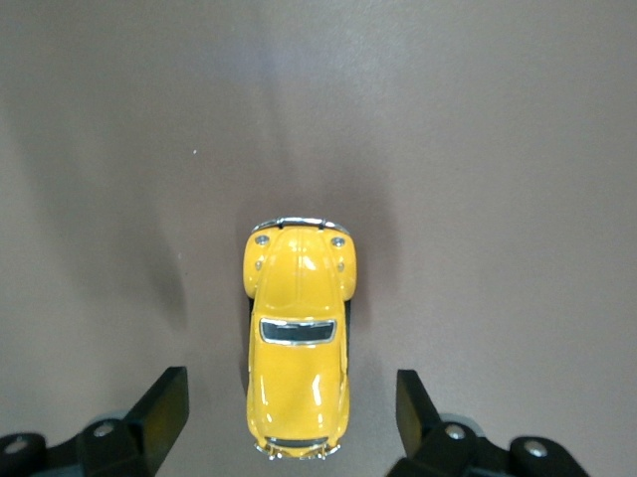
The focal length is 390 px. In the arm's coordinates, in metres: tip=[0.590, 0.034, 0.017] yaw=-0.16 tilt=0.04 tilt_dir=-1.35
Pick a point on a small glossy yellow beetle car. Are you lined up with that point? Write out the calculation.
Small glossy yellow beetle car: pixel (298, 343)
Where the gripper would land: (295, 380)
Offset right in the picture ≈ 0.002 m
Offset up in the picture ≈ 0.023 m
Picture right, in the arm's axes = (cos(yaw), sin(yaw)) = (cos(-0.16), sin(-0.16)) = (0.987, -0.159)
Picture up, in the arm's axes = (-sin(yaw), cos(yaw)) = (0.159, 0.987)
Move = offset right × picture right + offset up × picture up = 0.002 × (0.987, -0.159) + 0.023 × (0.159, 0.987) = (0.006, 0.022) m
Goal = tip + move = (0.590, 0.034) + (0.006, 0.022) = (0.596, 0.056) m
Distance to move = √(0.006² + 0.022²) = 0.023 m
Lined up (within 0.02 m)? 0.023 ≥ 0.02, so no
